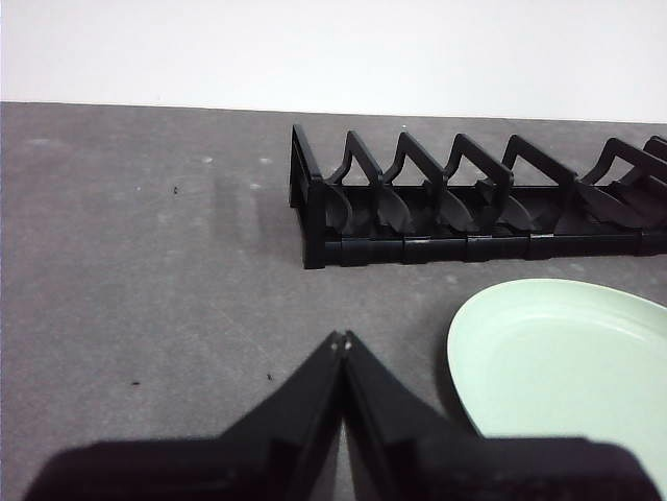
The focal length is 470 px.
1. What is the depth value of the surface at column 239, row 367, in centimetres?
27.8 centimetres
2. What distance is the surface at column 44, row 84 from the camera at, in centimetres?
63.2 centimetres
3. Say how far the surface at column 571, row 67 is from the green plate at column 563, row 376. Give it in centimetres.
66.6 centimetres
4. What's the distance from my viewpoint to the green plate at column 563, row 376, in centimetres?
29.4 centimetres
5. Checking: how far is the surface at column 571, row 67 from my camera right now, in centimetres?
78.4 centimetres
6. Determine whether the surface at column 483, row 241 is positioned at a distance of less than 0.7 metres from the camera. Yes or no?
Yes
